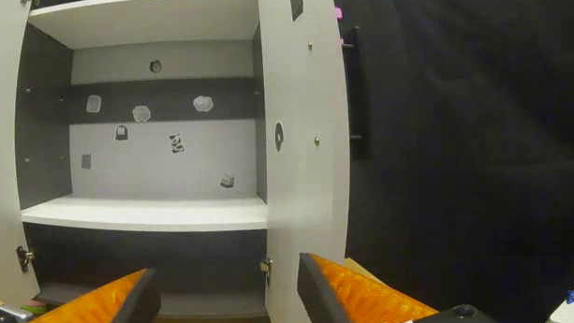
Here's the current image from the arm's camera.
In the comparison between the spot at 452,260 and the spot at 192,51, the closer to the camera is the spot at 192,51.
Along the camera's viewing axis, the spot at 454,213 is 0.96 m out.
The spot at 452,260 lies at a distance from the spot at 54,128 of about 1.35 m.
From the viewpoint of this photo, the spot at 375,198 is 1.09 m away.
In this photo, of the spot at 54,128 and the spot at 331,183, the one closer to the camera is the spot at 331,183.
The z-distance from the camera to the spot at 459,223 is 0.95 m.
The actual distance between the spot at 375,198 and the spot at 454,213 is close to 0.32 m.
